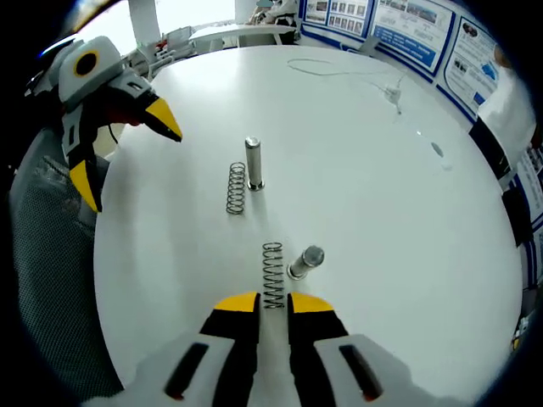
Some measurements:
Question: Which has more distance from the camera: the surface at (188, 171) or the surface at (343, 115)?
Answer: the surface at (343, 115)

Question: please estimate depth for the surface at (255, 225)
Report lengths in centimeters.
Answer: 15.6 cm

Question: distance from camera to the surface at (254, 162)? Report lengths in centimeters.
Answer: 13.6 cm

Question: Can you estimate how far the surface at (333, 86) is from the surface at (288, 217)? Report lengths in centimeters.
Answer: 32.7 cm

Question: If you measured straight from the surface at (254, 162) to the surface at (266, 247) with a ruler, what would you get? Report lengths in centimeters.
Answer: 7.0 cm

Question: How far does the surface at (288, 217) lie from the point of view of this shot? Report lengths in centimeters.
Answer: 16.1 cm

